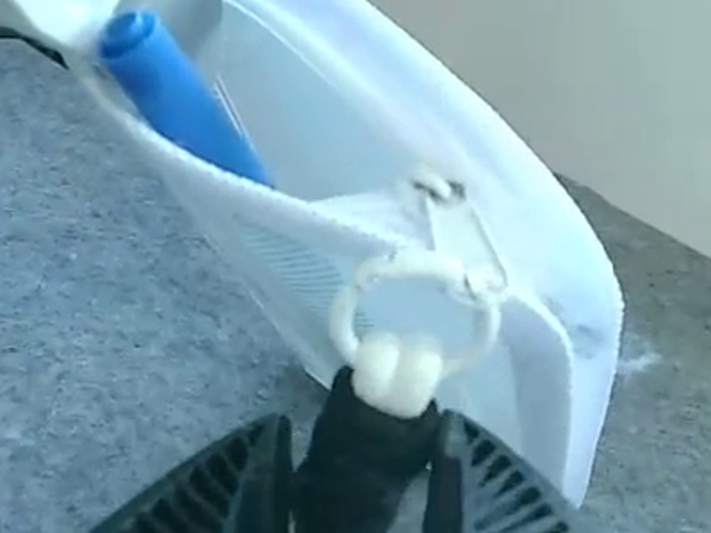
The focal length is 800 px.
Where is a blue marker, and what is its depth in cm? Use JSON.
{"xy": [139, 50], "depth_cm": 12.6}
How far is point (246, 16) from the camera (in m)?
0.152
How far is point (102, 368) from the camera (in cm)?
31.9
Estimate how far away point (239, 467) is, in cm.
11.9
